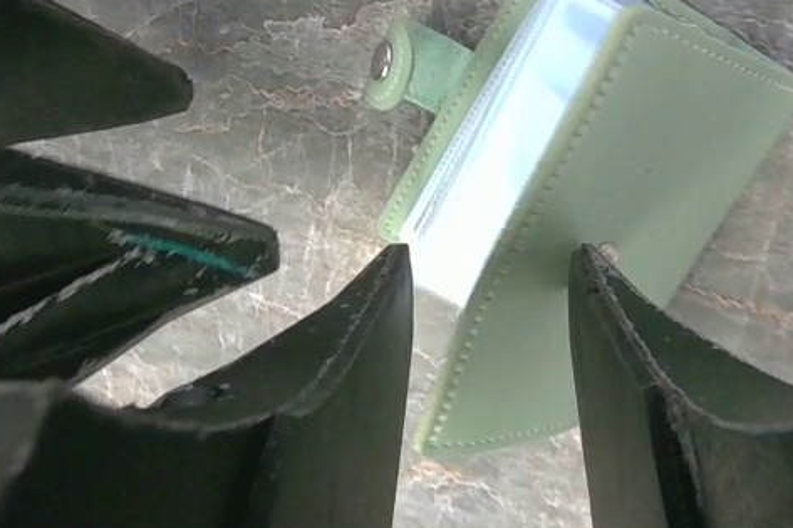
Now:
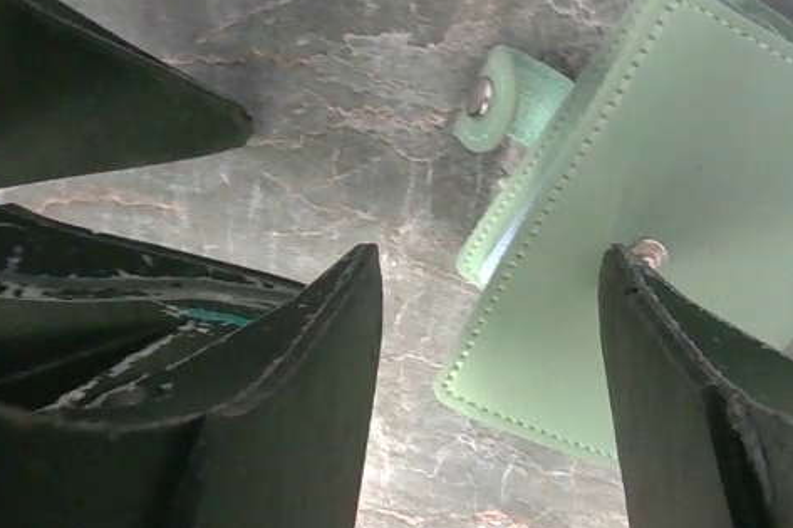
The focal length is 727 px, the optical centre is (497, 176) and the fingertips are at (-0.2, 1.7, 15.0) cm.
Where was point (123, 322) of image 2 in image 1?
[69, 249]
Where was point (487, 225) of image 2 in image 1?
[403, 188]
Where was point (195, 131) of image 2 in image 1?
[137, 95]
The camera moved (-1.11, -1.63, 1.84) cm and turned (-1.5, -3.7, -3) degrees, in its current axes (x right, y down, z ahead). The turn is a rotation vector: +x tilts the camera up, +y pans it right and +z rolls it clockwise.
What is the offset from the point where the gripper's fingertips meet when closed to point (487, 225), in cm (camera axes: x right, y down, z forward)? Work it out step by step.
Match in image 1: (403, 188)
Lens distortion: small
Without the rotation = (403, 188) rotated by (1.5, 3.7, 3) degrees = (450, 165)
Parallax in y = 165 - 225 = -60 px
Pixels from centre = 165 - 176 = -11 px
Depth = (focal length × move down - pixels from centre × move ahead) / parallax = (727 × (-1.63) - (-11) × 1.84) / (-60) = (-1185.01 - (-20.24)) / (-60) = -1164.77 / (-60) = 19.4 cm
Right of the camera = (x - centre x) × depth / focal length = (487 - 497) × 19.4 / 727 = -0.3 cm
Down from the camera = (y - centre y) × depth / focal length = (225 - 176) × 19.4 / 727 = 1.3 cm
Offset = (right, down, depth) - fingertips = (-0.3, 1.3, 19.4) - (-0.2, 1.7, 15.0) = (-0.1, -0.4, 4.4) cm
Would closing now pinch that exact spot? no
